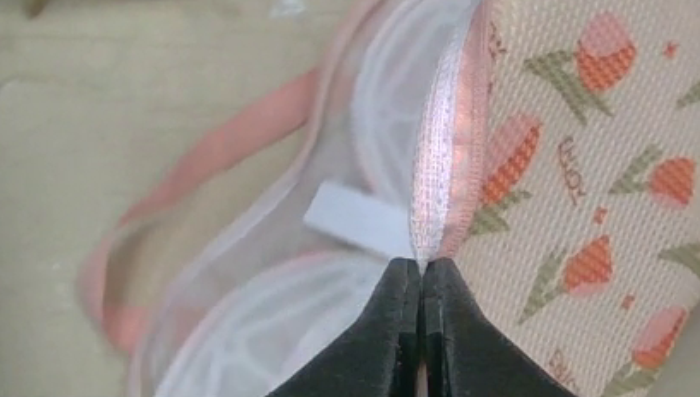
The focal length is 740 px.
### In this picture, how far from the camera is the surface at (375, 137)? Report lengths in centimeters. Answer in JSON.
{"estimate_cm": 32.8}

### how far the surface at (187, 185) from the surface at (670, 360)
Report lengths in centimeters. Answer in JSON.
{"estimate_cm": 23.0}

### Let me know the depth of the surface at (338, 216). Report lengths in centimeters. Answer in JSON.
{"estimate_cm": 32.5}

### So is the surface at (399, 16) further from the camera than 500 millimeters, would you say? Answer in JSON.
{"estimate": false}

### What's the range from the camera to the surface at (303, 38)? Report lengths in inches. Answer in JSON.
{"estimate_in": 14.5}

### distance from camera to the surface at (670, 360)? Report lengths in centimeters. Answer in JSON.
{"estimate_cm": 31.5}

